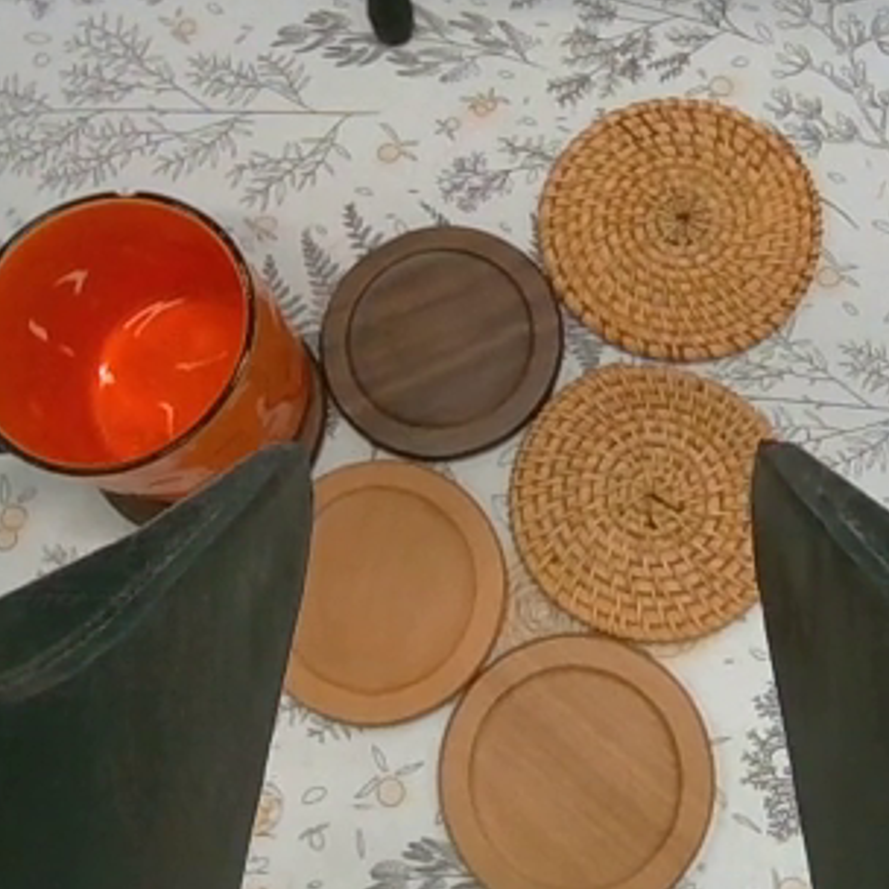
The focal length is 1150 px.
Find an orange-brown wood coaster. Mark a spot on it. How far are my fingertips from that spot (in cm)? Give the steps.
Where the fingertips would meet: pixel (528, 470), depth ≈ 14.9 cm
Orange-brown wood coaster: pixel (633, 472), depth ≈ 40.5 cm
Ahead = object depth - fingertip depth = 40.5 - 14.9 = 25.6 cm
Right of the fingertips ≈ 3.4 cm
Down from the fingertips ≈ 3.3 cm
Straight-line distance = sqrt(ahead^2 + right^2 + down^2) = sqrt(25.6^2 + 3.4^2 + 3.3^2) = 26.0 cm
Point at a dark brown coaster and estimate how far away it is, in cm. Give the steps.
Position in the image: (443, 326)
Edge pixels: (334, 398), (548, 290)
Apparent size = sqrt((548 - 334)^2 + (398 - 290)^2) = 240 px
True size ≈ 8.8 cm
Depth = focal length * true size / apparent size = 1150 * 8.8 / 240 = 42.2 cm
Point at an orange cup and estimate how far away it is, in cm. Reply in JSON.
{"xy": [133, 355], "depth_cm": 41.0}
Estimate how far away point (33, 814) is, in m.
0.07
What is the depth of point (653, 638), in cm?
38.7
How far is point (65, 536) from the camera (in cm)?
41.3
